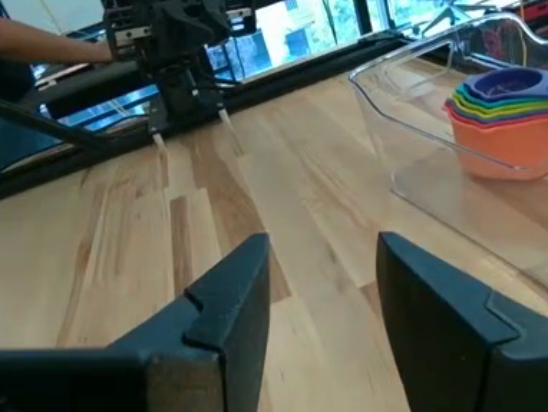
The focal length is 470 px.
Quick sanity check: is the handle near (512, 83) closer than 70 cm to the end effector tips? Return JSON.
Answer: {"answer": true}
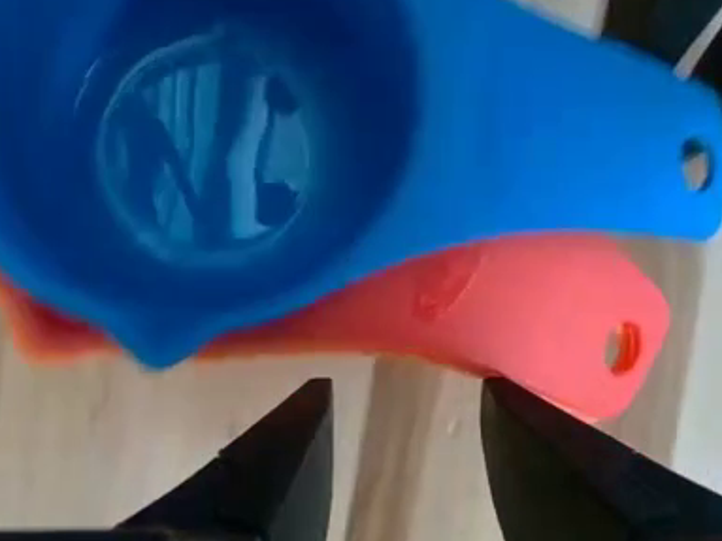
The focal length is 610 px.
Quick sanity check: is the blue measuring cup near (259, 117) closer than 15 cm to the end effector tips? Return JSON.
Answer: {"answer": true}
